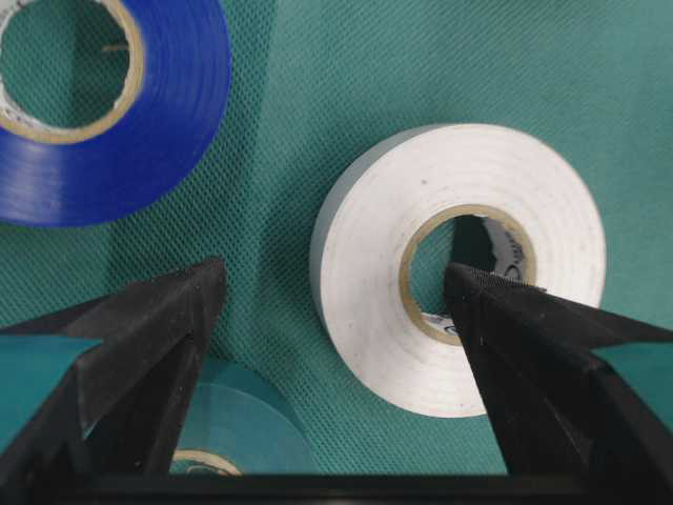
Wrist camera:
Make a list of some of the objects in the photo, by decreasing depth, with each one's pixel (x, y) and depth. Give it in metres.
1. white tape roll: [543, 223]; 0.170 m
2. teal tape roll: [237, 423]; 0.164 m
3. blue tape roll: [178, 107]; 0.148 m

